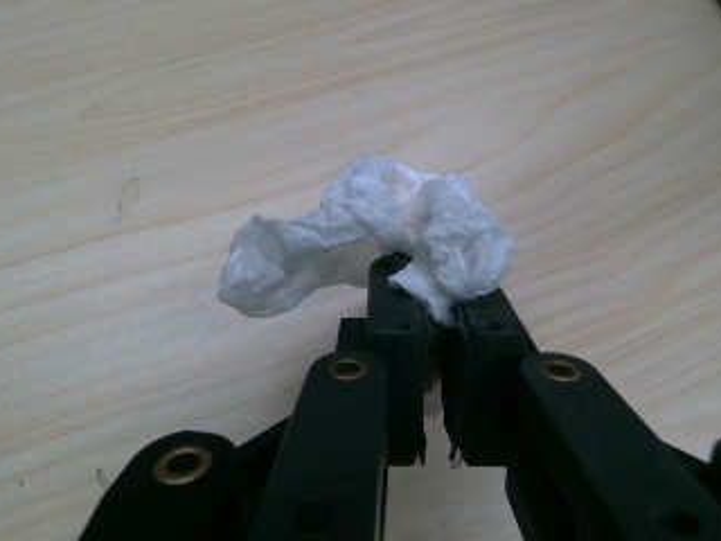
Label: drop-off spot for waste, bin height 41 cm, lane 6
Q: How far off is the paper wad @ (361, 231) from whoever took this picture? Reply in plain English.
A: Maybe 10.3 cm.
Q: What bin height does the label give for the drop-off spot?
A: 41 cm
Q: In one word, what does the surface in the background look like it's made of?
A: Wood
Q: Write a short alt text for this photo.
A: A robot gripper holds a crumpled piece of thin, tissue-like material above a wood-grain surface.
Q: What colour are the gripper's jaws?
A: Black
